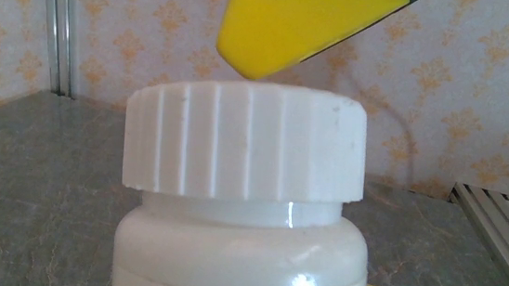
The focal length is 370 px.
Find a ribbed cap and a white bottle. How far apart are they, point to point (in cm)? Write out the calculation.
Ribbed cap: pixel (205, 139), depth ≈ 4.8 cm
White bottle: pixel (240, 262), depth ≈ 5.1 cm
Gap in the image plane ≈ 1.7 cm
Depth gap = 5.1 − 4.8 = 0.3 cm
Straight-line distance = √(gap in the image plane² + depth gap²) = √(1.7² + 0.3²) = 1.7 cm
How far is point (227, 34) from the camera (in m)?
0.10
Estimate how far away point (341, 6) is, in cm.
11.1
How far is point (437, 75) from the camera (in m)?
0.55
